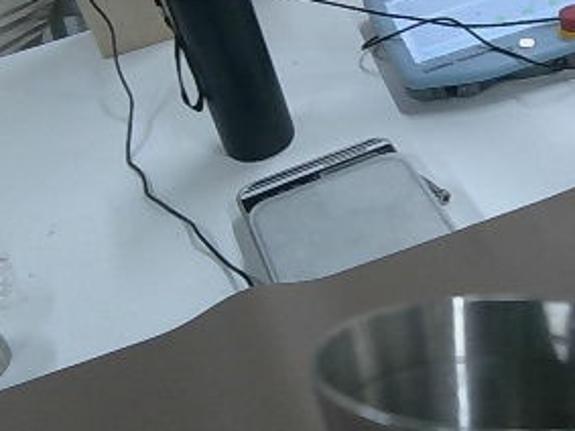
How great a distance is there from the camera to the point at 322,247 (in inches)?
29.22

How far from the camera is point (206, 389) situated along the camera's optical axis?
0.555m

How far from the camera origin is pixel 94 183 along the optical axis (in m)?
0.950

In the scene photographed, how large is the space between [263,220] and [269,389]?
10.56 inches

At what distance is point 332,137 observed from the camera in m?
0.918

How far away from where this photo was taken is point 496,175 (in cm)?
81.2

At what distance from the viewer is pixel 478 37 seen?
3.098 feet

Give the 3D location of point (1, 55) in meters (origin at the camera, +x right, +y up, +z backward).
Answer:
(-0.388, 0.220, -1.353)

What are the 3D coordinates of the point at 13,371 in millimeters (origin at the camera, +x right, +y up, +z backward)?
(-206, -118, -762)

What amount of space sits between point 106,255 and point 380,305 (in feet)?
1.162

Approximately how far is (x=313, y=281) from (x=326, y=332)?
0.044 metres

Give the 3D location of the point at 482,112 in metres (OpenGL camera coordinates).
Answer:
(0.187, 0.099, -0.893)

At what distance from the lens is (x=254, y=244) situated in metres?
0.794

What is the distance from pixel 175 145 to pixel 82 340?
26.6cm

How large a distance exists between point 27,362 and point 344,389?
0.538 metres

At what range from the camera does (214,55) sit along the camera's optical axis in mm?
838

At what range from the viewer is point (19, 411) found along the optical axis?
57.9 centimetres
